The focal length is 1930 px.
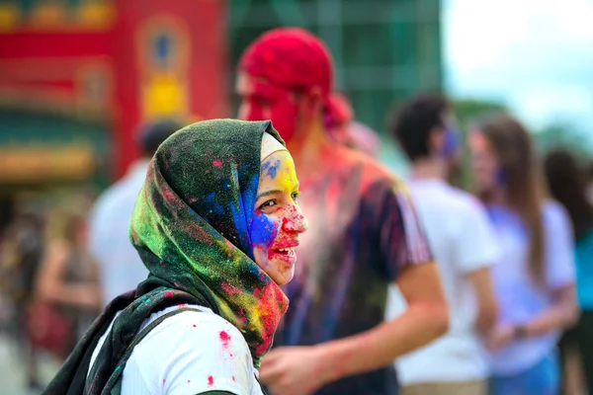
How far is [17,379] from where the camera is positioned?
68.4 ft

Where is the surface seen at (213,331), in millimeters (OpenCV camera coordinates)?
(-131, 213, 3060)

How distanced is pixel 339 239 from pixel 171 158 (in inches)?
87.7

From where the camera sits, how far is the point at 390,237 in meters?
5.50

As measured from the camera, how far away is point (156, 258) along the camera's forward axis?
3388 millimetres

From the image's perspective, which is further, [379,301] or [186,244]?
[379,301]

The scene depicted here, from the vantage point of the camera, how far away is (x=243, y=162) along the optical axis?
3.34 metres

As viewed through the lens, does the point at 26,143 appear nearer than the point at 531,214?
No

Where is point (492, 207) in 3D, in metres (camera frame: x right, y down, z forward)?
(1.00, 0.05, 9.83)

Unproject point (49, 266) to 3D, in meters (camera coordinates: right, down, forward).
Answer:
(-2.15, 0.60, 16.84)

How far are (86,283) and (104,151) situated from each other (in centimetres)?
4352

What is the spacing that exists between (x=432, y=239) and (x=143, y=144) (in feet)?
7.36

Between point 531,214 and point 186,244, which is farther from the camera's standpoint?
point 531,214

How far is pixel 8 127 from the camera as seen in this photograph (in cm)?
5719

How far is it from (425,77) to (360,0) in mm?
3056

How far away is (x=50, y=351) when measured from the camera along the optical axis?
17845mm

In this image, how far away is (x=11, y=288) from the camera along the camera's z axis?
66.6 feet

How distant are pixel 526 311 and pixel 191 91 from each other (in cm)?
4838

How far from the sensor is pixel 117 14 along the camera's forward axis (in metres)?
59.8

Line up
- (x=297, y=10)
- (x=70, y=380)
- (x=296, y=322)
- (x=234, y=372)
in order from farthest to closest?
(x=297, y=10) → (x=296, y=322) → (x=70, y=380) → (x=234, y=372)

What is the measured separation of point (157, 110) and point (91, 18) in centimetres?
521

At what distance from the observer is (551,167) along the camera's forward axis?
465 inches

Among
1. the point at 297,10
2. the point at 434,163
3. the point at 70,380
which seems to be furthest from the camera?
the point at 297,10
